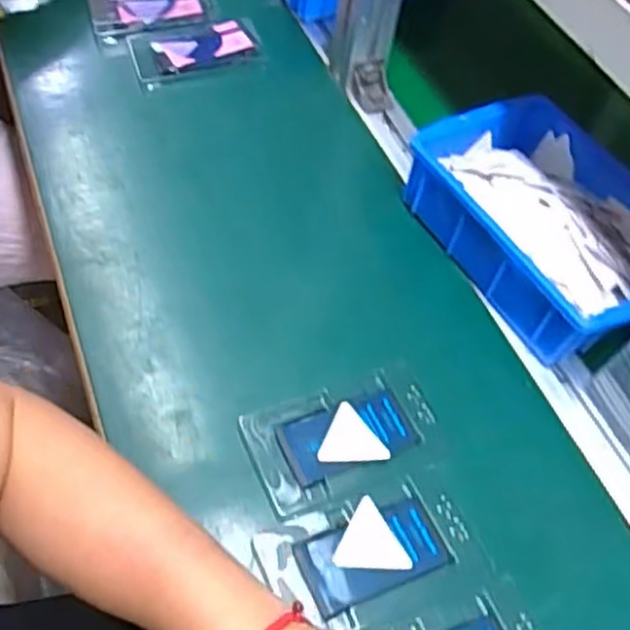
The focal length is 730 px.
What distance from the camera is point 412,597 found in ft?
1.428

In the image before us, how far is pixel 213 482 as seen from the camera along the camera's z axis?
46.5 cm

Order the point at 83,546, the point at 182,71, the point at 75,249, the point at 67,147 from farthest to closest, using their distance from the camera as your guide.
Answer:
the point at 182,71 > the point at 67,147 > the point at 75,249 > the point at 83,546

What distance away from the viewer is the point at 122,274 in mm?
550

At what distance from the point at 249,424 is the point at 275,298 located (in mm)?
110

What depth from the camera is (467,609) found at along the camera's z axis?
0.434 metres

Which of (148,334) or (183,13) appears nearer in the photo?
(148,334)

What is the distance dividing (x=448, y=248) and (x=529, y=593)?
0.255m

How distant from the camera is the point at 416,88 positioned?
2.866 feet

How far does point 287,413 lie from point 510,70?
53.7 cm

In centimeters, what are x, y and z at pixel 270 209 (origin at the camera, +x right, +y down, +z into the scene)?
(-3.8, -8.7, 60.3)

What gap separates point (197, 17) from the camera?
72.6 cm

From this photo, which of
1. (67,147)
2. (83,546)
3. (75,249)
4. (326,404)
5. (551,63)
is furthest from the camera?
(551,63)

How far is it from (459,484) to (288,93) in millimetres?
402

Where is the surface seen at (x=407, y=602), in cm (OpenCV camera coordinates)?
(5.2, 16.6, 43.4)

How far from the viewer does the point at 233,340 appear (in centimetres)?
52.6

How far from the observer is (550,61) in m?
0.821

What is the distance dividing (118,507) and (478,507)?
0.740ft

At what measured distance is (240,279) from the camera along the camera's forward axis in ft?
1.825

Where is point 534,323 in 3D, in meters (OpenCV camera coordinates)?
(0.150, 0.006, 0.532)

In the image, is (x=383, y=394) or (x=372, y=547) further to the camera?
(x=383, y=394)

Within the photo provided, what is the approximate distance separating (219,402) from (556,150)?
1.132 ft

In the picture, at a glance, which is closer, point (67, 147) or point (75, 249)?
point (75, 249)
